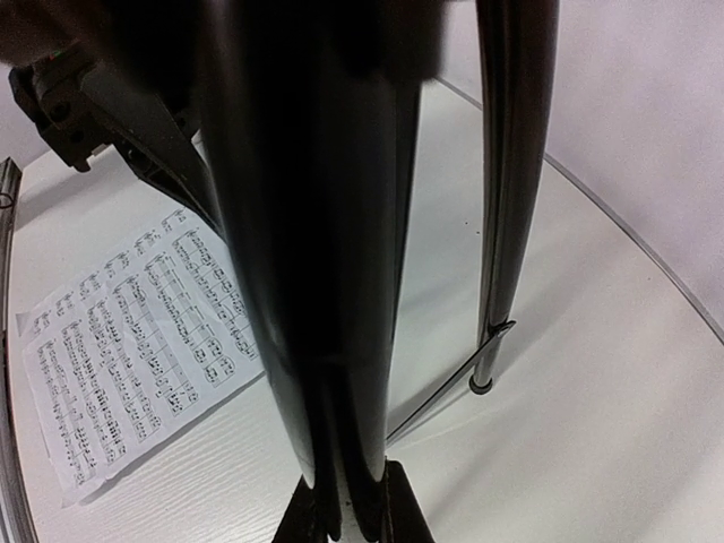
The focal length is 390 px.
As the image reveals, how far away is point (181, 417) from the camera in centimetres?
29.8

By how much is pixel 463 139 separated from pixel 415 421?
32.8cm

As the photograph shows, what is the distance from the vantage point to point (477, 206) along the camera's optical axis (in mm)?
387

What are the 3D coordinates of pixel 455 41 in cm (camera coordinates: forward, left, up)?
(48.6, -14.8, 33.7)

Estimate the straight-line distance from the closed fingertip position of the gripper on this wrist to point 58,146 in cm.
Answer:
16.1

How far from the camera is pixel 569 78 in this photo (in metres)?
0.364

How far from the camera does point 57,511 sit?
24.9 cm

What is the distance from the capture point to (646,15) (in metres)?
0.233

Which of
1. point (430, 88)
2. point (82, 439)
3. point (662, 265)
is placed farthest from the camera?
point (430, 88)

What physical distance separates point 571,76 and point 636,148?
110 millimetres

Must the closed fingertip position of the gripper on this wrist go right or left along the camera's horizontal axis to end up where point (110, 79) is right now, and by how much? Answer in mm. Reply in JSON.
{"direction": "left", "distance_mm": 70}

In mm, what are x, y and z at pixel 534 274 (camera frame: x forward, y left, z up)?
(341, -170, -2)

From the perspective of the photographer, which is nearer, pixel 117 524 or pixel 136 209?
pixel 117 524

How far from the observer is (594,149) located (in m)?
0.386

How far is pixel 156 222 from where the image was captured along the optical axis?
41.6cm

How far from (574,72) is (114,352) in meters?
0.578

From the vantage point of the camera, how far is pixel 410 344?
319 millimetres

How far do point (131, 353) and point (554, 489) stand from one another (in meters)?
0.394

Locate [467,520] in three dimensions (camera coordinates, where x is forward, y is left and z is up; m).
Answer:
(0.241, -0.085, -0.185)

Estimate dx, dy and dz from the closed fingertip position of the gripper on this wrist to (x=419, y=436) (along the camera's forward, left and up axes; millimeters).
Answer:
(186, -51, -74)

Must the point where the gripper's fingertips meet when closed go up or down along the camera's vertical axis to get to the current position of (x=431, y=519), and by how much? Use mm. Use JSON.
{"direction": "down", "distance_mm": 131}

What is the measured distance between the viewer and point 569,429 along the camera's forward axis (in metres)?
0.266

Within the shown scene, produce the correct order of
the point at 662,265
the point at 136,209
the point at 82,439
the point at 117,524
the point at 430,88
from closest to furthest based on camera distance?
the point at 117,524, the point at 82,439, the point at 662,265, the point at 136,209, the point at 430,88

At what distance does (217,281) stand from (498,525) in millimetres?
329

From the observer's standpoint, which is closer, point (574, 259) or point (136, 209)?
point (574, 259)

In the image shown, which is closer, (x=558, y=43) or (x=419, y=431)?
(x=419, y=431)

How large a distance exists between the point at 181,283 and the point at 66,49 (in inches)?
12.09
